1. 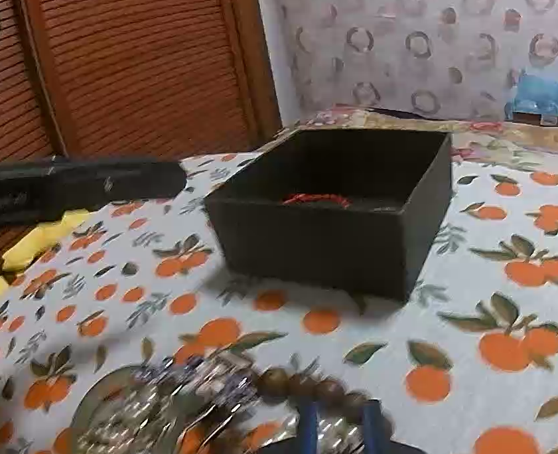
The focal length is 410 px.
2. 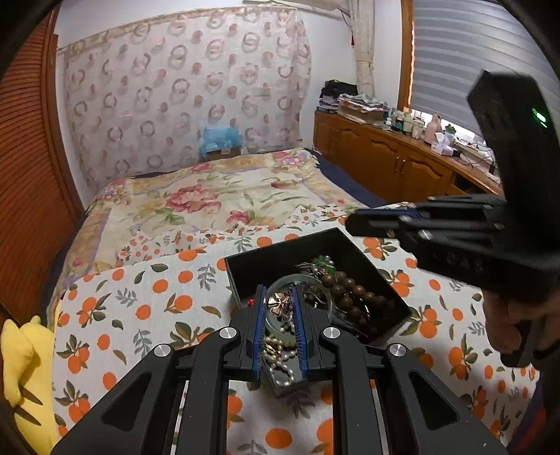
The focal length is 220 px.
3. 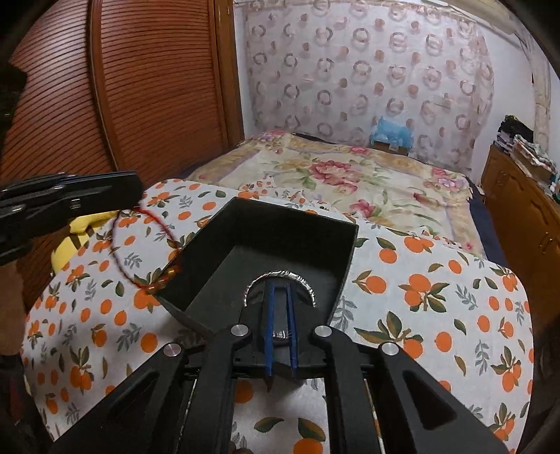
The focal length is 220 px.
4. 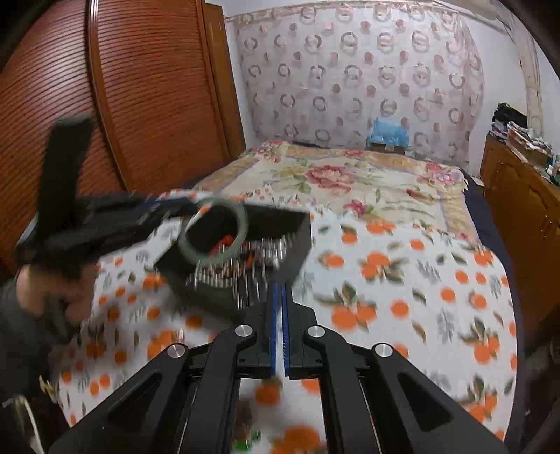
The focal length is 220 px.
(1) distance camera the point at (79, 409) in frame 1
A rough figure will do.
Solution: 20 cm
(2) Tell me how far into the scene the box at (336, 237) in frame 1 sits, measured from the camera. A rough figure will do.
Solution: 21 cm
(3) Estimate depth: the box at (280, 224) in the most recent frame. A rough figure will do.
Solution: 25 cm
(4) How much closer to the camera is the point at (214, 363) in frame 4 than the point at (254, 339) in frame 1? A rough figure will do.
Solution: 16 cm
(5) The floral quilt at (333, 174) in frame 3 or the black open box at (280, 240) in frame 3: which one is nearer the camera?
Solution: the black open box
